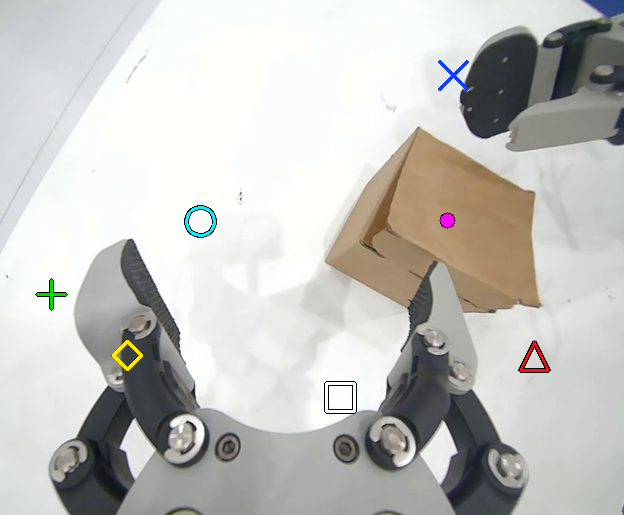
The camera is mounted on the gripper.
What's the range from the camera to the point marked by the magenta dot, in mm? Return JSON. {"estimate_mm": 147}
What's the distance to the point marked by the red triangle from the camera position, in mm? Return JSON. {"estimate_mm": 245}
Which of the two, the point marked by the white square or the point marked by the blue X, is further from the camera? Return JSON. {"estimate": "point marked by the blue X"}
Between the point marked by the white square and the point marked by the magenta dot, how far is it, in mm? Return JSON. {"estimate_mm": 147}
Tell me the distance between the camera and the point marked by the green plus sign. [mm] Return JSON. {"estimate_mm": 181}
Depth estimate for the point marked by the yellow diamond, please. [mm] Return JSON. {"estimate_mm": 66}
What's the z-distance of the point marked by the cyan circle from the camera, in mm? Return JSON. {"estimate_mm": 209}
